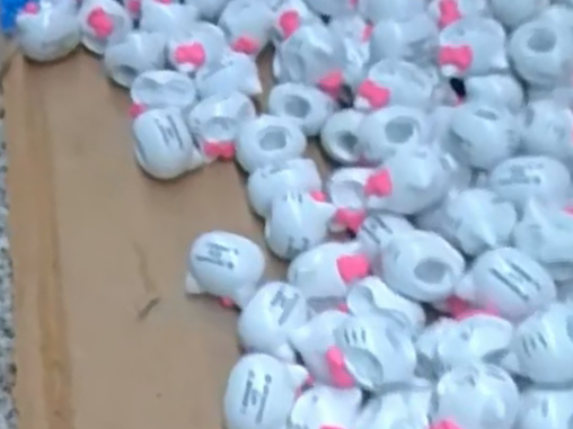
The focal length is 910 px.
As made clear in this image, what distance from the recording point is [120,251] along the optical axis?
31.5 centimetres

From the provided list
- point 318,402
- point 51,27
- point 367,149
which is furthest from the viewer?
point 51,27

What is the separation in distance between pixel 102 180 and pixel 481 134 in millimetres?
139

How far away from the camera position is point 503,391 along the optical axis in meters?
0.243

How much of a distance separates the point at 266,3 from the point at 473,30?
0.089 metres

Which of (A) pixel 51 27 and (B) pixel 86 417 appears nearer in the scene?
(B) pixel 86 417

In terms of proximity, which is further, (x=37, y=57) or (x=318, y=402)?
(x=37, y=57)

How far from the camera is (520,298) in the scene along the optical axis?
27.0 centimetres

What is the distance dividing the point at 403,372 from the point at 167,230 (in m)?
0.107

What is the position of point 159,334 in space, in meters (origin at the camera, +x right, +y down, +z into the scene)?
(-0.042, 0.040, 0.295)

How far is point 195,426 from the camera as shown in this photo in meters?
0.272

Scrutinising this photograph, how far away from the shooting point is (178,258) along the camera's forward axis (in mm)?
310

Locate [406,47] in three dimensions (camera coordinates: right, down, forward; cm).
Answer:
(4.3, -6.0, 33.8)

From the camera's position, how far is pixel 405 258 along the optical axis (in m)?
0.280

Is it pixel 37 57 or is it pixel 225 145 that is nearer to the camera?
pixel 225 145

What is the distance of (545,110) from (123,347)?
162mm

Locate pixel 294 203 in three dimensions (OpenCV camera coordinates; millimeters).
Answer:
(2, -4, 304)

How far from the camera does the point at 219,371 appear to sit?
0.286 m

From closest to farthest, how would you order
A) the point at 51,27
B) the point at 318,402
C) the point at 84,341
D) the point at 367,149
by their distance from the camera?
the point at 318,402
the point at 84,341
the point at 367,149
the point at 51,27

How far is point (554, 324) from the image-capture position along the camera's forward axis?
24.6cm

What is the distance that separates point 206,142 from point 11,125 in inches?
3.38

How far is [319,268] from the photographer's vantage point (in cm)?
29.7

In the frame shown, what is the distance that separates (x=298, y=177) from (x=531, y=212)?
3.22 inches
